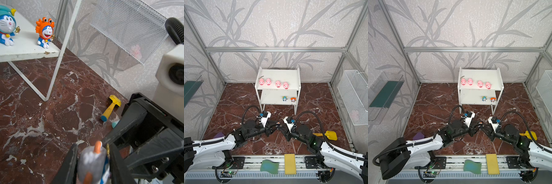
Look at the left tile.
Estimate the distance between the camera and the teal-hooded figurine located at (3, 25). Around 14.7 cm
What depth does the camera see the point at (14, 100) at? Around 28.6 cm
Of the toy hammer located at (112, 106) and the point at (109, 63), which has the smaller depth? The toy hammer located at (112, 106)
